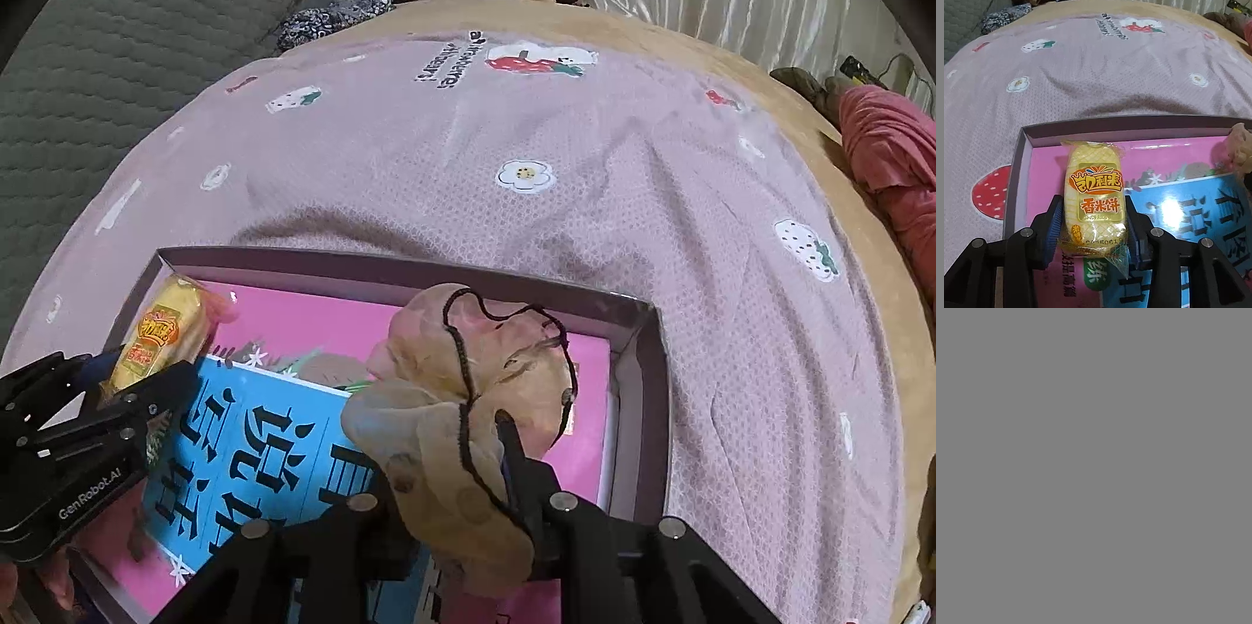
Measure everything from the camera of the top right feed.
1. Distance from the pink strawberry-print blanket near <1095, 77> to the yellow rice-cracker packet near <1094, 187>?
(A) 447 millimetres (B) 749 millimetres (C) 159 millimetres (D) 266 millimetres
(C) 159 millimetres
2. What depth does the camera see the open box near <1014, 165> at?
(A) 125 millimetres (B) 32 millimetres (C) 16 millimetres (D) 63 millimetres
(A) 125 millimetres
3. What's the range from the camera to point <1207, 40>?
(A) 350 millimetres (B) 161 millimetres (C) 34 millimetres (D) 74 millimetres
(A) 350 millimetres
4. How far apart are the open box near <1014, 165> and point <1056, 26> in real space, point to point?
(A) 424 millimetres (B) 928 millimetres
(A) 424 millimetres
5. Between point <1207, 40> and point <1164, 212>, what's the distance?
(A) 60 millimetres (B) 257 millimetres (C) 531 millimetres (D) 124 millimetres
(C) 531 millimetres
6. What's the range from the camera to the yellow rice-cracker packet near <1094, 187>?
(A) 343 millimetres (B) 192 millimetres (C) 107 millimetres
(C) 107 millimetres
